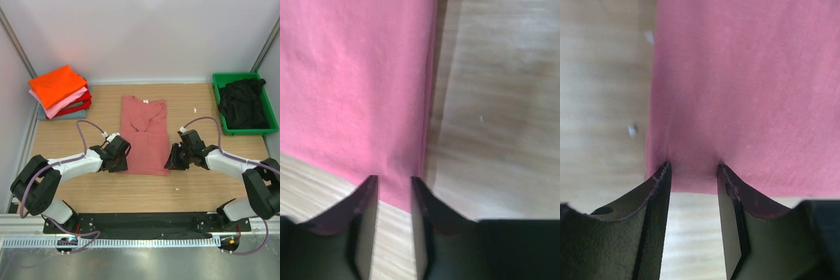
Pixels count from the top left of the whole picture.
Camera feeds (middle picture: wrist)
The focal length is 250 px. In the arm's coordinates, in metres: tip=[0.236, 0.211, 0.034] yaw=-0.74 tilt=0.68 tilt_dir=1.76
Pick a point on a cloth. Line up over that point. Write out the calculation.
Cloth: at (320, 82)
Where the gripper would land: (407, 169)
Gap right in the picture ~ -0.066 m
Gap up in the picture ~ 0.048 m
Picture right, in the arm's axes = (cos(yaw), sin(yaw)) = (cos(-0.74), sin(-0.74)) = (0.738, -0.674)
Picture up, in the arm's axes = (-sin(yaw), cos(yaw)) = (0.674, 0.738)
Move = gap right * picture right + gap up * picture up = -0.066 * (0.738, -0.674) + 0.048 * (0.674, 0.738) = (-0.016, 0.080) m
Target = tip + move = (0.236, 0.211) + (-0.016, 0.080) = (0.220, 0.291) m
Length of the move = sqrt((-0.016)**2 + 0.080**2) = 0.082 m
Already lined up (within 0.02 m)? 0.082 >= 0.02, so no
